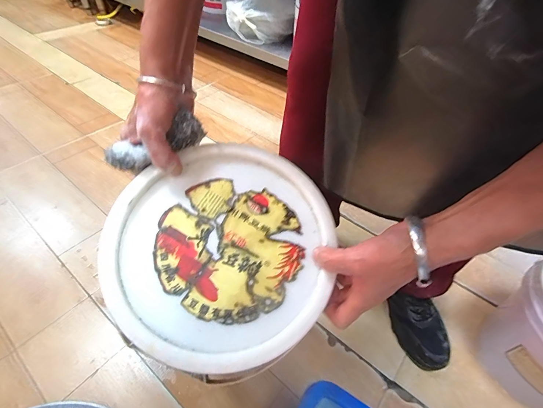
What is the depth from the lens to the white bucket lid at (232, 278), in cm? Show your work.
Edges: (99, 244), (337, 244)
True size across the view ~ 25.2 cm
Size in the image = 337 - 99 = 238 px
Focal length ~ 300 px
Distance from the camera = focal length * true size / size in the image = 300 * 25.2 / 238 = 31.8 cm
